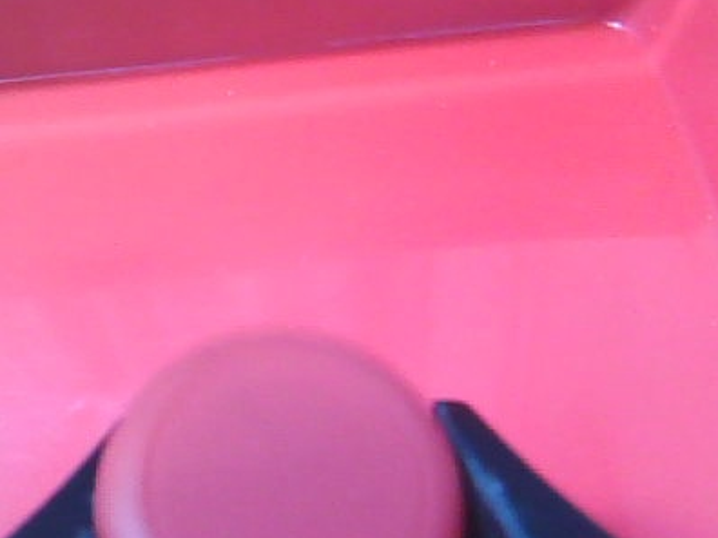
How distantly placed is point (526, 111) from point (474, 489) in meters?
0.154

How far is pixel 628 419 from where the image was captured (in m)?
0.182

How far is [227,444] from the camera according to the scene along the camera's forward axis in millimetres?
86

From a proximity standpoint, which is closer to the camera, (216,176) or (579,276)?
(579,276)

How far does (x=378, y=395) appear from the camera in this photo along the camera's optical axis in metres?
0.092

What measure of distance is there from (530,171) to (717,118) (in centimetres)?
4.3

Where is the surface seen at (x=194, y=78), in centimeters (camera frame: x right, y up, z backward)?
(-4.5, 5.2, -24.1)

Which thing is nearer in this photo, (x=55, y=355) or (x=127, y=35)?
(x=55, y=355)

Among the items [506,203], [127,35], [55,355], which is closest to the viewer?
[55,355]

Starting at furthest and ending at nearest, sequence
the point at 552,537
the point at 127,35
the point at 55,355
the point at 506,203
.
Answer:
the point at 127,35, the point at 506,203, the point at 55,355, the point at 552,537

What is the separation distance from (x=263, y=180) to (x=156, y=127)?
3.5 centimetres

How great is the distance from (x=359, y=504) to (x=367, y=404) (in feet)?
0.035

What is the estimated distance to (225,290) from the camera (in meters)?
0.202

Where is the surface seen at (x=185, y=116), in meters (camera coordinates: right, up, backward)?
(-0.046, 0.041, -0.234)

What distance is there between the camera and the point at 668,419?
182 millimetres

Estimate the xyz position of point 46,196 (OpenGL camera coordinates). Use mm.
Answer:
(-79, 18, -220)

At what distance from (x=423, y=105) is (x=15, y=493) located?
0.135 metres

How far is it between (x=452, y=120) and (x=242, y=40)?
0.200 feet

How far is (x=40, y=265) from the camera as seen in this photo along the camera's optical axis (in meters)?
0.207

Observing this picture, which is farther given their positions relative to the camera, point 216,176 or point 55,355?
point 216,176

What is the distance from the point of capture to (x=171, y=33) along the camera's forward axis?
23.6cm

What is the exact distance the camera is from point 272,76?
9.48 inches

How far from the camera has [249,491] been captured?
0.083 metres
